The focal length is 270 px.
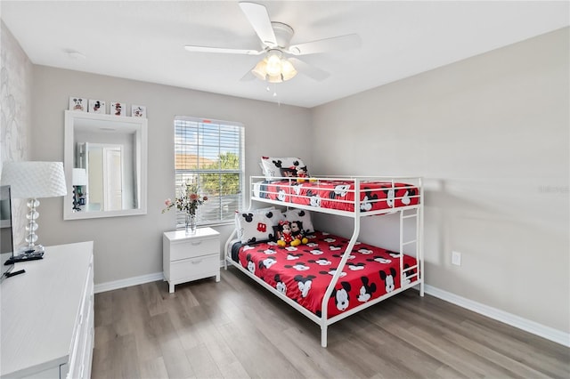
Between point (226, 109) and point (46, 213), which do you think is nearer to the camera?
point (46, 213)

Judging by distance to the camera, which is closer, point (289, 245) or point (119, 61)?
point (119, 61)

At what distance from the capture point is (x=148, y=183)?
10.4 ft

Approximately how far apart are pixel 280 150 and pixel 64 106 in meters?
2.61

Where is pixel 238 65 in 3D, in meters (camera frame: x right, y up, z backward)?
(-0.45, 1.20, -2.63)

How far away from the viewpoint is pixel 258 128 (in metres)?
3.96

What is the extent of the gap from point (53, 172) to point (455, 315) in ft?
11.2

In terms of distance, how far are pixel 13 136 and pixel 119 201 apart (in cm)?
110

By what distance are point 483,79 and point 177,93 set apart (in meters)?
3.22

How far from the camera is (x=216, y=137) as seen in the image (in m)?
3.68

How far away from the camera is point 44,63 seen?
262cm

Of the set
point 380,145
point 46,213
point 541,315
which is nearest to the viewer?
point 541,315

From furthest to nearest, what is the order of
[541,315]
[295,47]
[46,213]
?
[46,213] > [541,315] > [295,47]

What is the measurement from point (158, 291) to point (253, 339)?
4.61 ft

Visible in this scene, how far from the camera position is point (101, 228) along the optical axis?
2951 mm

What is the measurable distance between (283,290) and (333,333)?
0.54m

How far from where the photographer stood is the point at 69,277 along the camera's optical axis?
4.66 feet

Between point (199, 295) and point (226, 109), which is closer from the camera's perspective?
point (199, 295)

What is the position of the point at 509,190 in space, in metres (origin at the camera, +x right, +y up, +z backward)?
(1.92, -0.01, -2.32)

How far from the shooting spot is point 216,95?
11.8 feet

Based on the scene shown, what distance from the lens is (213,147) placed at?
12.0ft

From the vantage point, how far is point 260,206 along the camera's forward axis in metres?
3.99

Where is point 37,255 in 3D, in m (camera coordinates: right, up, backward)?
(-1.55, -0.42, -1.71)
